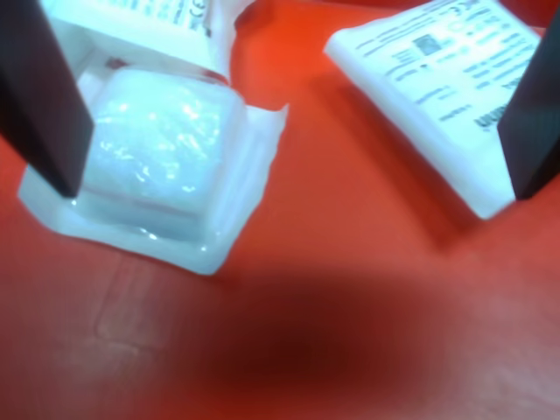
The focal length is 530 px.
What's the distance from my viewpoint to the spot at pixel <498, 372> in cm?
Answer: Seen from the camera, the spot at pixel <498, 372> lies at a depth of 16.3 cm.
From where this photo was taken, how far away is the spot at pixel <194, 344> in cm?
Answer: The spot at pixel <194, 344> appears at a camera distance of 16.8 cm.
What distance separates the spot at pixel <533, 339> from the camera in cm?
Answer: The depth of the spot at pixel <533, 339> is 16.8 cm.
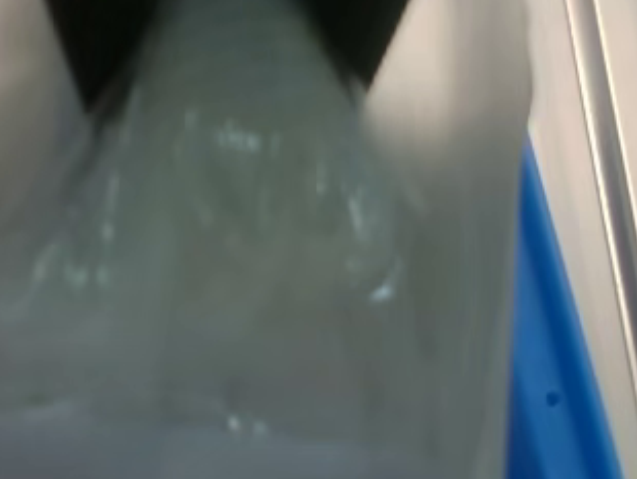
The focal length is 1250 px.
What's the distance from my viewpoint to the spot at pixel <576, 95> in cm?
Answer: Seen from the camera, the spot at pixel <576, 95> lies at a depth of 38.7 cm.
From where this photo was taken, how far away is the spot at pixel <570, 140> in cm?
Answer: The spot at pixel <570, 140> appears at a camera distance of 38.2 cm.
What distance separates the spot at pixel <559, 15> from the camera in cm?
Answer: The depth of the spot at pixel <559, 15> is 39.2 cm.
